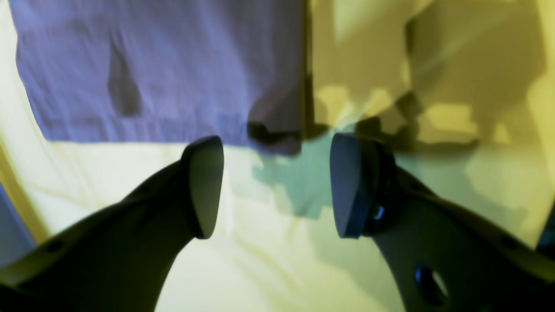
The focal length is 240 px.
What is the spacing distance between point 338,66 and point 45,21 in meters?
0.218

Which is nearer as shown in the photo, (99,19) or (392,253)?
(392,253)

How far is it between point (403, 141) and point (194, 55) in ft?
0.407

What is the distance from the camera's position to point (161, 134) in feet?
0.589

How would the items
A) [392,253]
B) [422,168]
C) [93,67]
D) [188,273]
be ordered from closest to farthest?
[392,253], [422,168], [93,67], [188,273]

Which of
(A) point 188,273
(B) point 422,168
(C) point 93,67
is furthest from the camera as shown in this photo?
(A) point 188,273

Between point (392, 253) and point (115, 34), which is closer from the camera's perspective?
point (392, 253)

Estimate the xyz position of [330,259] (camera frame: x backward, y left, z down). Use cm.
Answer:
(-17.2, -3.5, 7.4)

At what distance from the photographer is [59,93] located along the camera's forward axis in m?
0.206

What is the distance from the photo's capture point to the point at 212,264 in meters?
0.231

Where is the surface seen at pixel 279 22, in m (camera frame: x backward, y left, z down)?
(-0.111, 0.001, -0.064)

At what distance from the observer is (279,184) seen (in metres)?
0.160

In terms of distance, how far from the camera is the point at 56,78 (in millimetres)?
198

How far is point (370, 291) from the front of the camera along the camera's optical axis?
17.2cm

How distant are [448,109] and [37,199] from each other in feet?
1.594

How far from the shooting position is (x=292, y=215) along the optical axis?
0.551ft

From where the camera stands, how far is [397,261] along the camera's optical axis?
8.0cm

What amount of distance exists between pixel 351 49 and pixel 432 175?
0.075 metres

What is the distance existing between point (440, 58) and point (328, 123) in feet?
0.180

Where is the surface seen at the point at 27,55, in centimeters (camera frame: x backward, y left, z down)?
(-19.9, 22.1, -9.0)

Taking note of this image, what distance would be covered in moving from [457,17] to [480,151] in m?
0.058

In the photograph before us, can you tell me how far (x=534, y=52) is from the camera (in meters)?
0.084

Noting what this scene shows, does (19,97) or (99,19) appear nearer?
(99,19)
